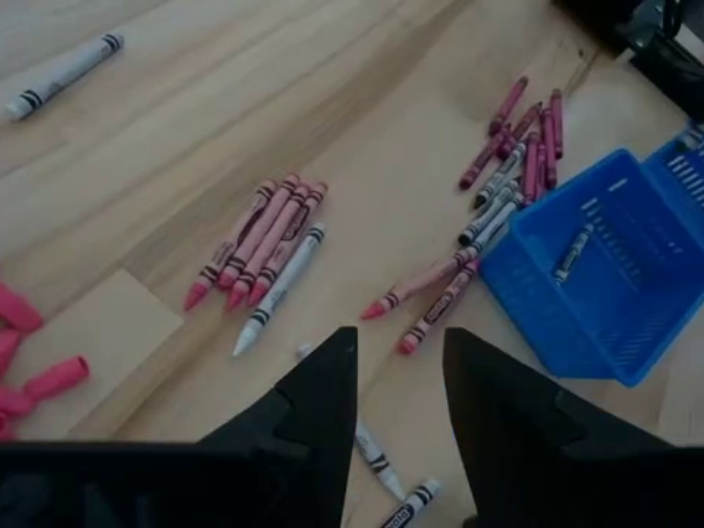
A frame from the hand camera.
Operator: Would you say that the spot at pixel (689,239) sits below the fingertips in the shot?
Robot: No.
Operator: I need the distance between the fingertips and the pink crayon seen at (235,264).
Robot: ~16 cm.
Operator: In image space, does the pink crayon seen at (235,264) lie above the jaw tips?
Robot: Yes.
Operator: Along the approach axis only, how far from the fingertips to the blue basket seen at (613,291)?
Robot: ~24 cm.
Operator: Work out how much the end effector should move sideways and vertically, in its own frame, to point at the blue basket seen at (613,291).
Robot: Right by 18 cm and down by 8 cm.
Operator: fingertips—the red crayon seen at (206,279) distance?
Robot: ~16 cm.
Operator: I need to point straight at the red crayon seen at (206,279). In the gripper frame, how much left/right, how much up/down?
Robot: Left by 9 cm and down by 3 cm.
